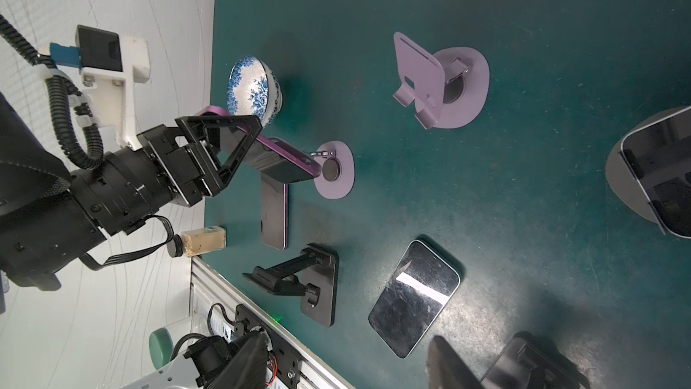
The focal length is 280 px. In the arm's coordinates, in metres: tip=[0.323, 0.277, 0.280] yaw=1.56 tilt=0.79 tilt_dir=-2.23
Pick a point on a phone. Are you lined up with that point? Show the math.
Phone: pixel (277, 159)
Where the gripper would land if lowered vertically: (500, 240)
Offset right in the image ≈ -0.206 m
Offset up in the image ≈ 0.081 m
Image right, in the arm's axes = (cos(yaw), sin(yaw)) = (cos(1.56), sin(1.56)) = (0.011, 1.000)
Image up, in the arm's axes = (-sin(yaw), cos(yaw)) = (-1.000, 0.011)
Move = offset right × image right + offset up × image up = -0.206 × (0.011, 1.000) + 0.081 × (-1.000, 0.011) = (-0.083, -0.205) m
Target = tip + move = (0.323, 0.277) + (-0.083, -0.205) = (0.240, 0.072) m
Distance to move = √((-0.083)² + (-0.205)²) = 0.221 m
Lined up (within 0.02 m)? 0.221 ≥ 0.02, so no
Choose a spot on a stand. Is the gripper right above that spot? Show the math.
Stand: pixel (336, 172)
Where the gripper would land if lowered vertically: (500, 240)
Offset right in the image ≈ -0.219 m
Offset up in the image ≈ 0.073 m
Image right, in the arm's axes = (cos(yaw), sin(yaw)) = (cos(1.56), sin(1.56)) = (0.011, 1.000)
Image up, in the arm's axes = (-sin(yaw), cos(yaw)) = (-1.000, 0.011)
Move = offset right × image right + offset up × image up = -0.219 × (0.011, 1.000) + 0.073 × (-1.000, 0.011) = (-0.075, -0.218) m
Target = tip + move = (0.323, 0.277) + (-0.075, -0.218) = (0.248, 0.059) m
Distance to move = √((-0.075)² + (-0.218)²) = 0.231 m
Lined up (within 0.02 m)? 0.231 ≥ 0.02, so no
